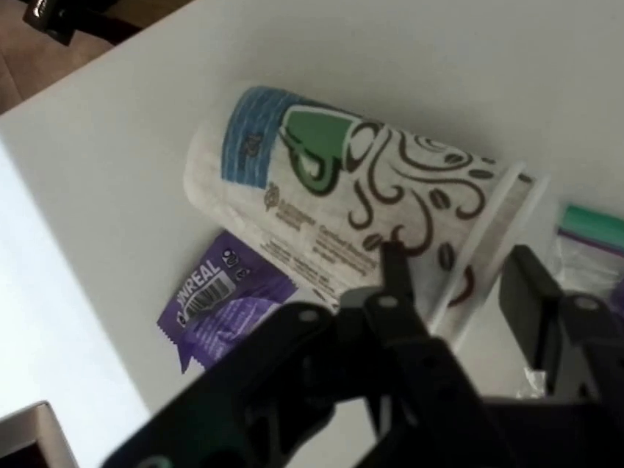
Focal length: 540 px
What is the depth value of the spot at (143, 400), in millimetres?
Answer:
298 millimetres.
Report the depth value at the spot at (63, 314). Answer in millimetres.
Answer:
305 millimetres.
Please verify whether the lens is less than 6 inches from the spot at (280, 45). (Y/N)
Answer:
N.
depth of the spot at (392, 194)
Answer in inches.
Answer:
7 inches.
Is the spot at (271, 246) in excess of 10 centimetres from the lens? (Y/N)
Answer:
Y.
